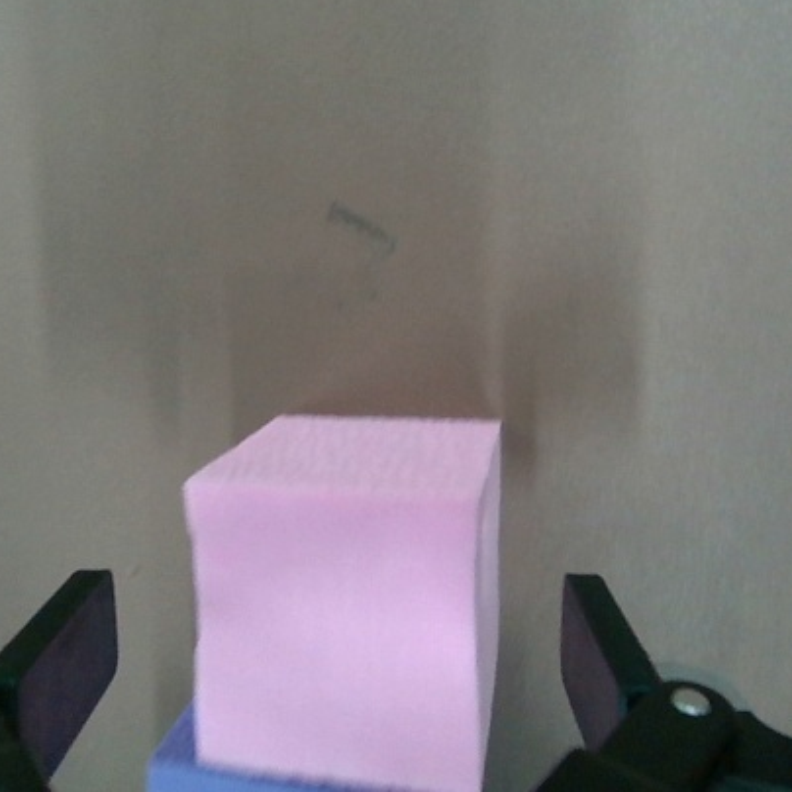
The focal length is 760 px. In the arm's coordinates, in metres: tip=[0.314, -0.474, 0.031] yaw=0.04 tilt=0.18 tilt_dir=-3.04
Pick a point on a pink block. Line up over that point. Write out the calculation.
Pink block: pixel (344, 604)
Where the gripper would land: (338, 617)
Gap right in the picture ≈ 0.005 m
Gap up in the picture ≈ 0.012 m
Picture right, in the arm's axes = (cos(yaw), sin(yaw)) = (cos(0.04), sin(0.04)) = (0.999, 0.040)
Picture up, in the arm's axes = (-sin(yaw), cos(yaw)) = (-0.040, 0.999)
Move = gap right * picture right + gap up * picture up = 0.005 * (0.999, 0.040) + 0.012 * (-0.040, 0.999) = (0.005, 0.012) m
Target = tip + move = (0.314, -0.474) + (0.005, 0.012) = (0.319, -0.462) m
Length of the move = sqrt(0.005^2 + 0.012^2) = 0.013 m
Lined up before moving (within 0.02 m)? 0.013 < 0.02, so yes
